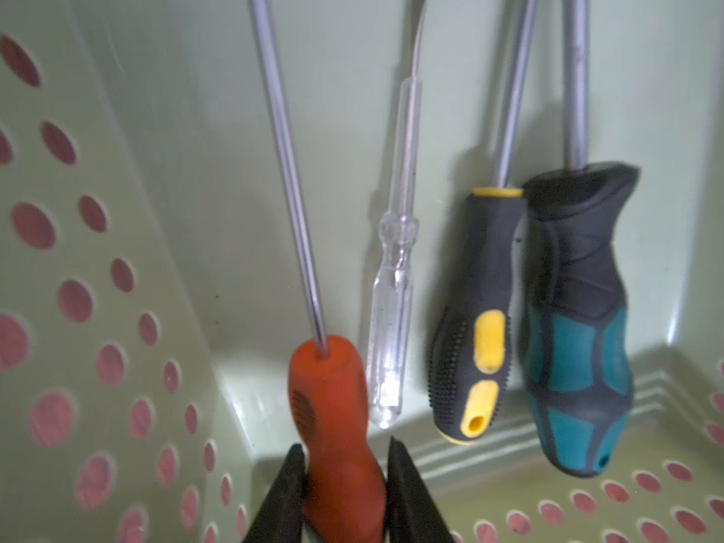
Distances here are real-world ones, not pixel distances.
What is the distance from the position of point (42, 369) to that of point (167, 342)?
1.42 inches

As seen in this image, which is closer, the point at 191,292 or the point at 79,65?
the point at 79,65

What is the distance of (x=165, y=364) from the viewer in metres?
0.091

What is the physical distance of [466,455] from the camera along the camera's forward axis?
14.8 centimetres

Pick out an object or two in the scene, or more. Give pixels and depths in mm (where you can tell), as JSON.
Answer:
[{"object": "teal-and-black screwdriver", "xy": [575, 305], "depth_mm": 102}, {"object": "black-and-yellow screwdriver", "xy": [471, 305], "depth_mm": 104}, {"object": "orange-handled screwdriver", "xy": [330, 399]}, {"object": "clear-handled screwdriver", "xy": [392, 305]}]

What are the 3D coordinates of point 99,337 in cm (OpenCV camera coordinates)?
(-6.3, 1.5, 7.1)

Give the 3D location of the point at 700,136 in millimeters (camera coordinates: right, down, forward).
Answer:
(120, -45, 114)

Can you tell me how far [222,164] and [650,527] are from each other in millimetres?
205

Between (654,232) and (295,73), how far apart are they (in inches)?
5.66

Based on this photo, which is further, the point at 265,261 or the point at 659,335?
the point at 659,335

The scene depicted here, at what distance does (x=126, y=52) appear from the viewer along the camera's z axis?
0.268 ft

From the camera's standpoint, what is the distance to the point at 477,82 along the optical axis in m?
0.098

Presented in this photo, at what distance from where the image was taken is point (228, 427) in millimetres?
117

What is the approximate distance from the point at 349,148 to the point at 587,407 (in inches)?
4.52

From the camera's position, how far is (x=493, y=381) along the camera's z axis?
10.8cm

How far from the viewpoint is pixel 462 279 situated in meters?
0.106

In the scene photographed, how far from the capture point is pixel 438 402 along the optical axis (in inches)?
4.50
